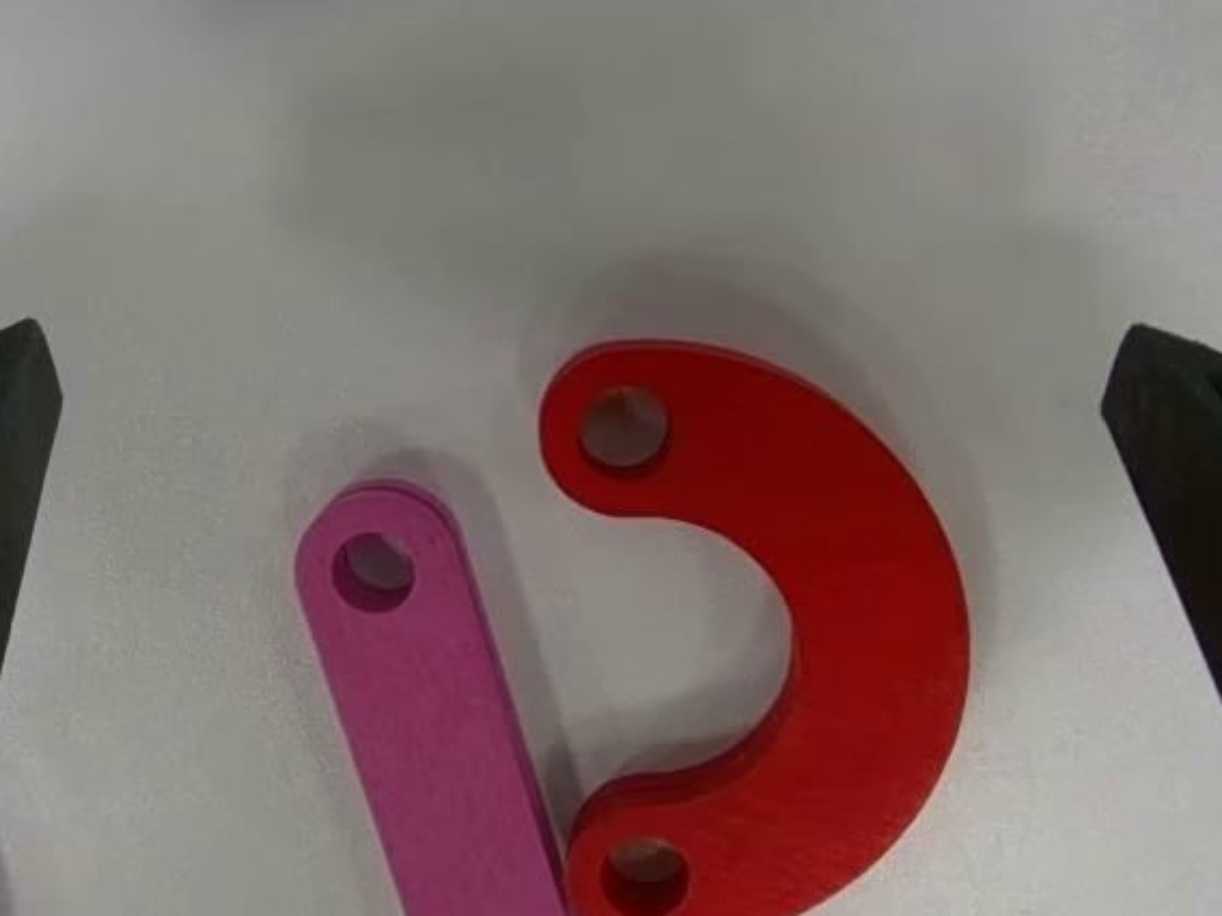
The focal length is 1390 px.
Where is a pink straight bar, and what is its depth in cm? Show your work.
Position in the image: (391, 604)
Endpoints: (390, 869), (546, 820)
Apparent size = √((546 - 390)² + (869 - 820)²) = 164 px
True size ≈ 1.9 cm
Distance = focal length · true size / apparent size = 1390 · 1.9 / 164 = 16.1 cm
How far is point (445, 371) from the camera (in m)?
0.153
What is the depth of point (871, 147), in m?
0.144
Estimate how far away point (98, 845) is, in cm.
16.8
